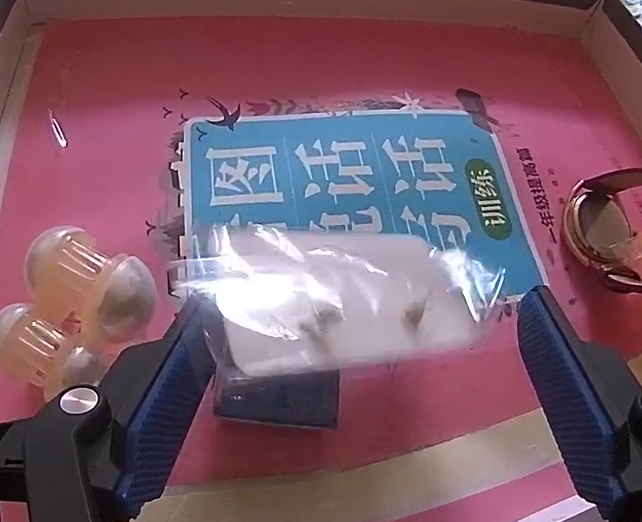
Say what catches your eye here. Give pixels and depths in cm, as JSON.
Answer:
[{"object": "pink book", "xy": [94, 102], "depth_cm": 18.4}, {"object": "small blue box", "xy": [278, 397], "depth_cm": 13.4}]

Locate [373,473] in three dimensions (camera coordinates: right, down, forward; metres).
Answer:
(0.014, 0.062, 0.142)

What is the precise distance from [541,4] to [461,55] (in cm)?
6.1

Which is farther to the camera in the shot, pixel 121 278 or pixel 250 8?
pixel 250 8

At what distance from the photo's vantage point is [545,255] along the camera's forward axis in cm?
18.5

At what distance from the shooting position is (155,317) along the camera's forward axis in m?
0.151

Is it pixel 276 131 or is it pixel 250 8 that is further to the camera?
pixel 250 8

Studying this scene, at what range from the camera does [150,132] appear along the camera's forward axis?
182 millimetres

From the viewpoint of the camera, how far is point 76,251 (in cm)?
12.2

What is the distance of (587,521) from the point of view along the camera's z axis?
0.112 meters

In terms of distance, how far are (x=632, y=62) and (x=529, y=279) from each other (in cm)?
14.6

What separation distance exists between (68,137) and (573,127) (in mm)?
217

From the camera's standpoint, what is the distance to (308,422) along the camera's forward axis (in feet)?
0.437

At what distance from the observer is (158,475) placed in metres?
0.080

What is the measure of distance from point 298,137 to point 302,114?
12mm

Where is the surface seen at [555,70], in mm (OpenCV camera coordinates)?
(120, -95, 238)

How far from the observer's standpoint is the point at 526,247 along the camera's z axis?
186mm
